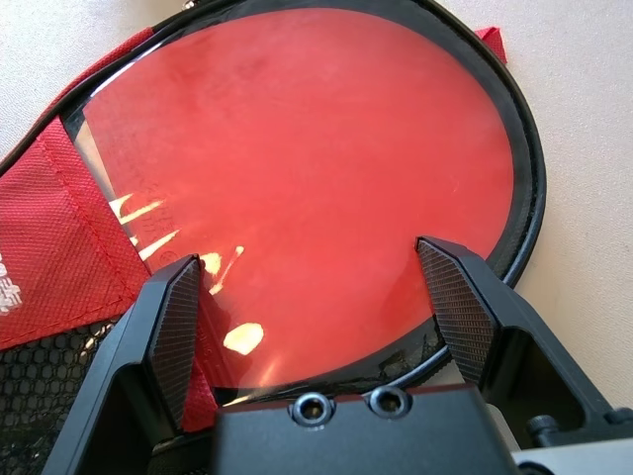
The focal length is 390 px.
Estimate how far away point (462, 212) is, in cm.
13.4
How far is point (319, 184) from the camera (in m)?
0.136
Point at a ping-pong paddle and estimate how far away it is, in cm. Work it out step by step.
Position in the image: (297, 188)
Opposite edges: (150, 267), (474, 80)
Size in pixels = √((474 - 150)² + (267 - 80)²) = 374 px
True size ≈ 13.7 cm
Depth = focal length · true size / size in pixels = 390 · 13.7 / 374 = 14.3 cm
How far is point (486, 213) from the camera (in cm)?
13.4
